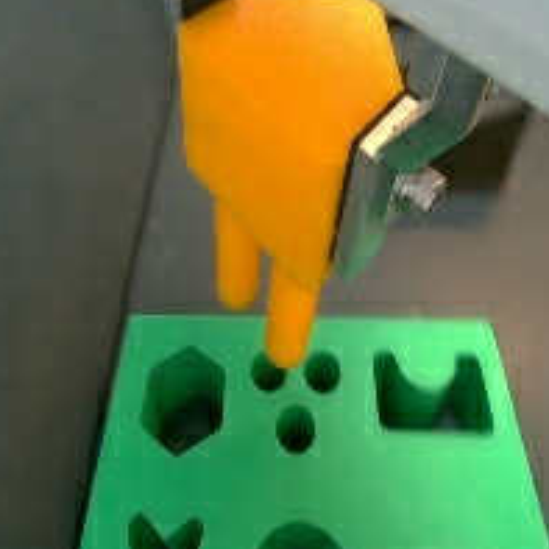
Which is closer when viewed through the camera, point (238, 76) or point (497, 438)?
point (238, 76)

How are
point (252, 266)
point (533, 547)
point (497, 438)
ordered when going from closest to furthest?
point (252, 266)
point (533, 547)
point (497, 438)

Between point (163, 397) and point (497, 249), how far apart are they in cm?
28.1

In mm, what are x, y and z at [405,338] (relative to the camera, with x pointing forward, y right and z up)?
(274, 80, -29)

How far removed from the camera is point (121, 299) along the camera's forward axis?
0.346 metres

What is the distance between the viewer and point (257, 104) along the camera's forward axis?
120 millimetres

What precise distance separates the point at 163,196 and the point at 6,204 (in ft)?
0.474

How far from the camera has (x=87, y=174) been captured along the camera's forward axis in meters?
0.355

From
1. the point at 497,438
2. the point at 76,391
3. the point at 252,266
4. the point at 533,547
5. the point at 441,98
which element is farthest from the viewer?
the point at 76,391

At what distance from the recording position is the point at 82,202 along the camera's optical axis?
1.123 feet

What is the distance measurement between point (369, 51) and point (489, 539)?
0.186m

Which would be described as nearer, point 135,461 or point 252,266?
point 252,266

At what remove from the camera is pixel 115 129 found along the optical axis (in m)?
0.397

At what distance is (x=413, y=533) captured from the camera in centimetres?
22.1

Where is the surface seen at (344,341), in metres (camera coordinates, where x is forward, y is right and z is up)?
(0.274, 0.043, -0.031)

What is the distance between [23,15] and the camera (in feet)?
1.152

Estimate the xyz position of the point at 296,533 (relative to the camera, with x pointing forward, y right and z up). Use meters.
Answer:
(0.235, 0.012, -0.103)

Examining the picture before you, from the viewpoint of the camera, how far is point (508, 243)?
37.3 centimetres

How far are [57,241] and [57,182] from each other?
4.0 centimetres

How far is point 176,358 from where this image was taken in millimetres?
276

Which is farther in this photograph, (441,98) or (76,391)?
(76,391)

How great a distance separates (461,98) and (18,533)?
0.899 ft

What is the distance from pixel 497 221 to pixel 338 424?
22.8 centimetres
